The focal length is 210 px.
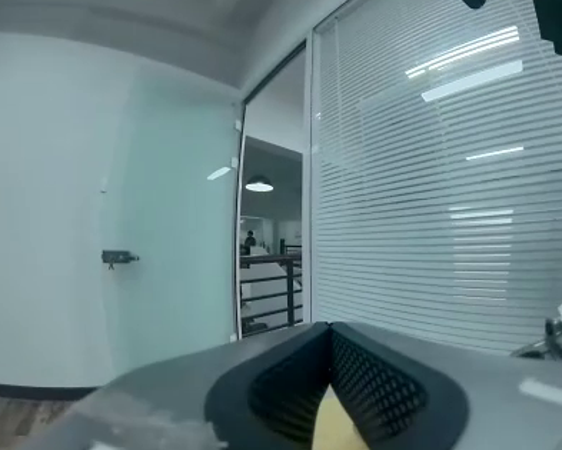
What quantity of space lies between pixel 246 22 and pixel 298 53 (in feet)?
4.307

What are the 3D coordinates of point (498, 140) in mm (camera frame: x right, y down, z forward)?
(554, -216, 359)

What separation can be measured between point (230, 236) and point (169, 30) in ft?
6.201

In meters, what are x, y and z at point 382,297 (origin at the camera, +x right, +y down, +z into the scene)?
(0.327, 0.248, 0.643)

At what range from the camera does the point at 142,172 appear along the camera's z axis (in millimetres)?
1334

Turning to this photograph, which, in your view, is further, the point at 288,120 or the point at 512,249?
the point at 288,120

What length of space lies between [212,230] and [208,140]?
0.683m

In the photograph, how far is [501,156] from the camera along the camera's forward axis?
0.358 meters

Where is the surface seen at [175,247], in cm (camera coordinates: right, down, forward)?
(-71.8, 15.8, 143.3)

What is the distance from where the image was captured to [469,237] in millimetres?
436

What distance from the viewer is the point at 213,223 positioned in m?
1.590

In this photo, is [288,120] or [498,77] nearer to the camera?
[498,77]

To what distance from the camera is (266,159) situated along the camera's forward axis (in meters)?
2.536

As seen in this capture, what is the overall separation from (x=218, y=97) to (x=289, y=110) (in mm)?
900

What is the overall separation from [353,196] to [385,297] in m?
0.376

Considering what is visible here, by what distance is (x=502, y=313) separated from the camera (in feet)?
1.146

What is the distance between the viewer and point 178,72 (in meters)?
1.457

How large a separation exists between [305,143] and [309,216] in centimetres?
34.9

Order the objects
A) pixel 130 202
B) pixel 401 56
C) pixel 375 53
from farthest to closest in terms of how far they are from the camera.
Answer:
pixel 130 202
pixel 375 53
pixel 401 56

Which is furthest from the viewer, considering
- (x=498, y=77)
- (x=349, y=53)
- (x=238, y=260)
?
(x=238, y=260)

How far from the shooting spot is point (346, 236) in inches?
30.41

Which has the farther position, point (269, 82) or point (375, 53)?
point (269, 82)

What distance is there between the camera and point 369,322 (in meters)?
0.675
